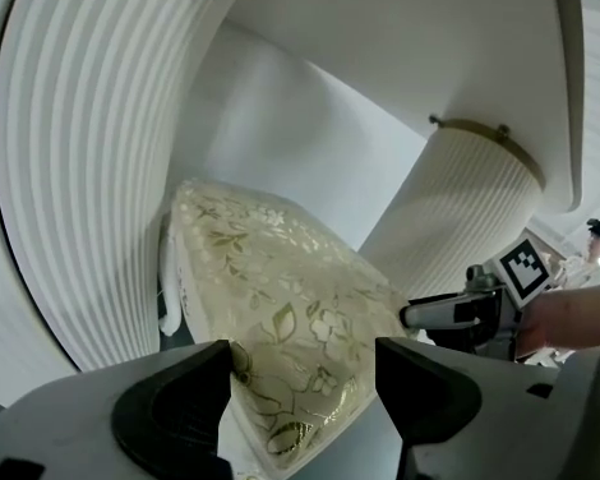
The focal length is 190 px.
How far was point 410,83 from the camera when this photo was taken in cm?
29.0

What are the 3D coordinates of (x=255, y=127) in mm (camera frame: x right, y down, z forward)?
(-116, -301, 468)

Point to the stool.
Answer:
(284, 294)

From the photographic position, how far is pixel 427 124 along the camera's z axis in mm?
370

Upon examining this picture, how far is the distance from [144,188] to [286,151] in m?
0.45

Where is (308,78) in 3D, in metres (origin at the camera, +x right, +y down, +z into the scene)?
(0.021, -0.436, 0.436)

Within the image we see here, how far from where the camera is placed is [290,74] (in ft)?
1.37

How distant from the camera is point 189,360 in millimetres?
60

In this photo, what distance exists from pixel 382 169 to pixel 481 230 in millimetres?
513

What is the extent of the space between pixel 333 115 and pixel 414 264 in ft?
1.56

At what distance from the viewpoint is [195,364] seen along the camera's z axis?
0.06 meters

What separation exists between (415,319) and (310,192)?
1.769 feet

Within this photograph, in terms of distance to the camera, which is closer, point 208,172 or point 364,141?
point 208,172

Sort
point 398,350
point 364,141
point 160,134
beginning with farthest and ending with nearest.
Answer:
point 364,141 > point 160,134 > point 398,350

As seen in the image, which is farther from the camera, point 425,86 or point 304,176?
point 304,176

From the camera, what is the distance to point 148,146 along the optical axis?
0.13m

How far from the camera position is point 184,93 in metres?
0.15

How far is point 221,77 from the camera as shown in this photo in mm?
367
